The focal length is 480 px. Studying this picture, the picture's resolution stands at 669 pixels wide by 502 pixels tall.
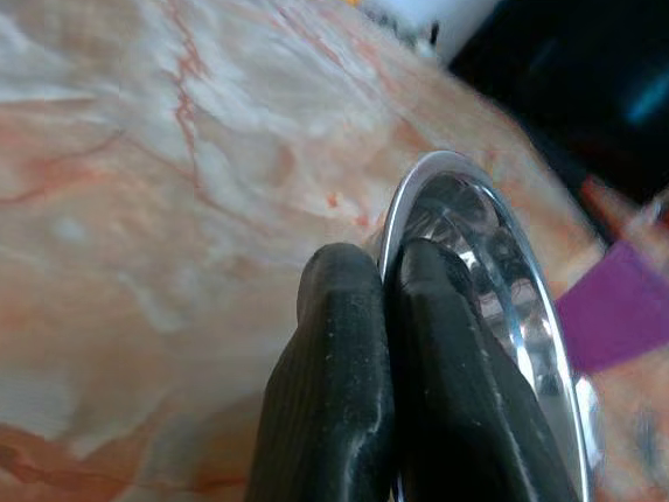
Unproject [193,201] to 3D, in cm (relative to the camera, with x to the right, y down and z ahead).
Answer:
(-6.7, -2.3, 22.6)

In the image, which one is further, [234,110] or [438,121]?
[438,121]

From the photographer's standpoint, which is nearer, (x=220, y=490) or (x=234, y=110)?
(x=220, y=490)

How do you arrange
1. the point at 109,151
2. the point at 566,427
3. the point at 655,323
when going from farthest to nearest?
the point at 655,323 > the point at 109,151 > the point at 566,427

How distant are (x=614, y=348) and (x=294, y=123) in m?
0.268

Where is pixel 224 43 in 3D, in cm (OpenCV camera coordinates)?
(-8.5, -16.0, 36.5)

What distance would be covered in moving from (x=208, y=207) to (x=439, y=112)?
17.91 inches

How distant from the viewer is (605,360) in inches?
12.31

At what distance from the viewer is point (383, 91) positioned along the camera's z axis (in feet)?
1.731

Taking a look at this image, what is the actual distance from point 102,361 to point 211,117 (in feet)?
0.575

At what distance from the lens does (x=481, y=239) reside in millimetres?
191

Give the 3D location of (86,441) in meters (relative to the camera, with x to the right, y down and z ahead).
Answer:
(-0.069, 0.054, 0.135)

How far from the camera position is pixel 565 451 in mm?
181

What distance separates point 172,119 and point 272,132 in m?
0.072

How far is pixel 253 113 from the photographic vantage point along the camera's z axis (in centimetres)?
31.7

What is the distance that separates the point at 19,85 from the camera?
0.213 meters

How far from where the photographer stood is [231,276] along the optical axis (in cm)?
20.8

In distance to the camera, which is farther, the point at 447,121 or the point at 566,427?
the point at 447,121

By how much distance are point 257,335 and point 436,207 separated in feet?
0.288

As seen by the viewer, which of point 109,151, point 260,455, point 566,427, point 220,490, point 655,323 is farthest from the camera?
point 655,323

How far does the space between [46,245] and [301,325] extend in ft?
0.447

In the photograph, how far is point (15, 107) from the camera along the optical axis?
7.98 inches

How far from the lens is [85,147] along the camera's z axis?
0.210 m
